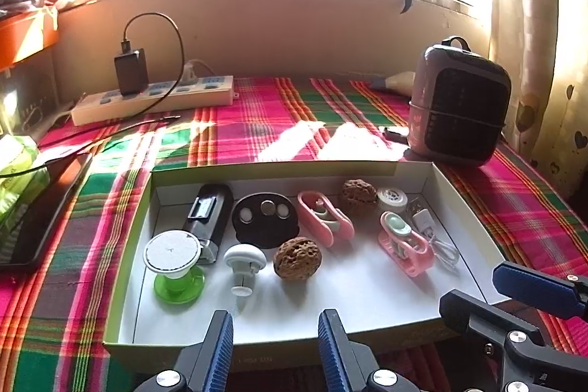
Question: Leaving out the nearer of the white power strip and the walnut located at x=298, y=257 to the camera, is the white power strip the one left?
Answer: yes

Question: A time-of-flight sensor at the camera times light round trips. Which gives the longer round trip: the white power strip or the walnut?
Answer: the white power strip

